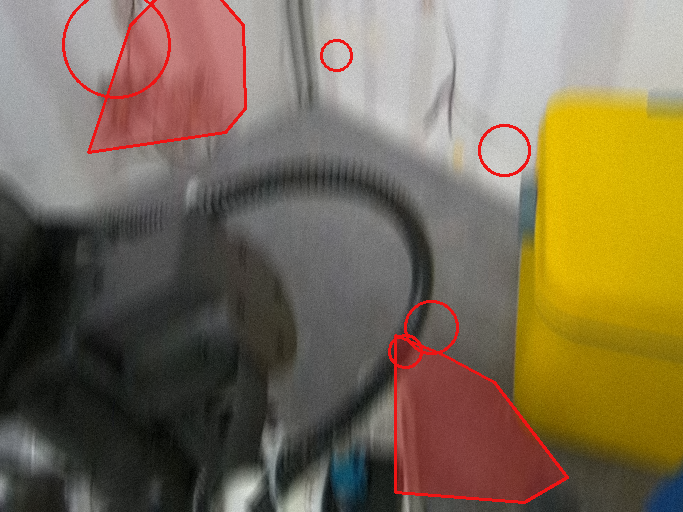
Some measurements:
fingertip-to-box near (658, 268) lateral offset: right by 213 millimeters
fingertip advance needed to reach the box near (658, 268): 172 millimeters
